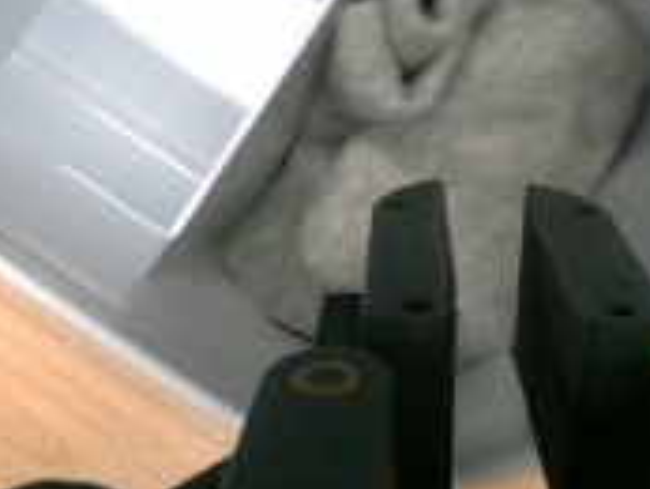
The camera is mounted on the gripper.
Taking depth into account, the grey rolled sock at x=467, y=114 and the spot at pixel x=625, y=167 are 3.8 cm apart.
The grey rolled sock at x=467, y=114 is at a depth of 13.2 cm.
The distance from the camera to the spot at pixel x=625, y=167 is 14.9 cm.
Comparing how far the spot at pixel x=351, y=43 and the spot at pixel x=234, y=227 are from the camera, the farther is the spot at pixel x=234, y=227.
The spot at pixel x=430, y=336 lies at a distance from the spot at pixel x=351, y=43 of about 6.5 cm.
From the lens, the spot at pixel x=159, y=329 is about 10.9 cm away.
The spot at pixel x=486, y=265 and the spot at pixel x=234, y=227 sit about 4.8 cm from each other.
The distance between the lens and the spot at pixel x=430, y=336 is 7.5 cm.
